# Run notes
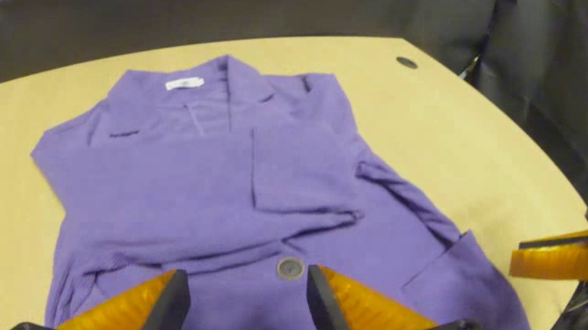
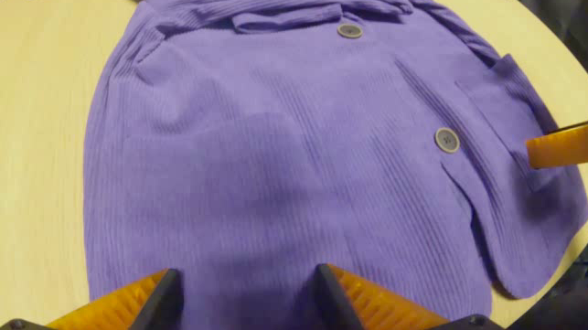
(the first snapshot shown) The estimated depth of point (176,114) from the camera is 0.32 m.
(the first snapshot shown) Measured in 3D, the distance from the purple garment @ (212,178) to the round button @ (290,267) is 0.11 m.
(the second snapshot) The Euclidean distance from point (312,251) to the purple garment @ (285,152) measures 0.07 m.
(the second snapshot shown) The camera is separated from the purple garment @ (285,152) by 0.17 m.
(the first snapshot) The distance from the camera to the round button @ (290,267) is 0.22 m.
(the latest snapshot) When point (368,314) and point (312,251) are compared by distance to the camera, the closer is point (368,314).
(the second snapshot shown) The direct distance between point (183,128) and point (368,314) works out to 0.16 m.
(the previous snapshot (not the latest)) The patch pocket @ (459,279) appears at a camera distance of 0.24 m.
